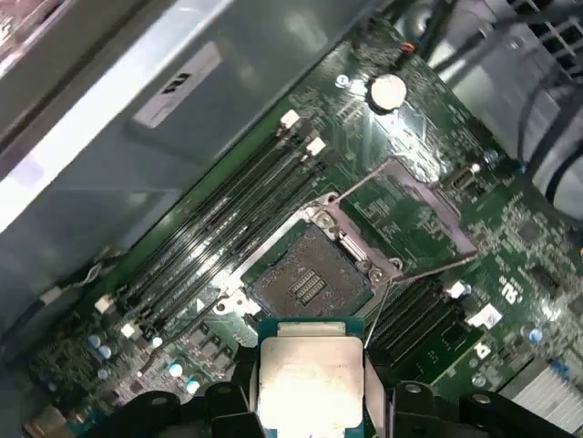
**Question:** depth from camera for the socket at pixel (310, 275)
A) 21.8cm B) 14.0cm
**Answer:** A

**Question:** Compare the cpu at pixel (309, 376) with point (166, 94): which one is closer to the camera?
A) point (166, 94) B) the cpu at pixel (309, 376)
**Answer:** A

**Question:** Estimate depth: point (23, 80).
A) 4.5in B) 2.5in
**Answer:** B

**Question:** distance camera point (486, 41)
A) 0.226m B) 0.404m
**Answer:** A

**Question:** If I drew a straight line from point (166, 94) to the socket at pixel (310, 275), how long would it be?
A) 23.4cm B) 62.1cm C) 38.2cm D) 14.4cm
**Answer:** D

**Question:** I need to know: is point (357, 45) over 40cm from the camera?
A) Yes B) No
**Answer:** B

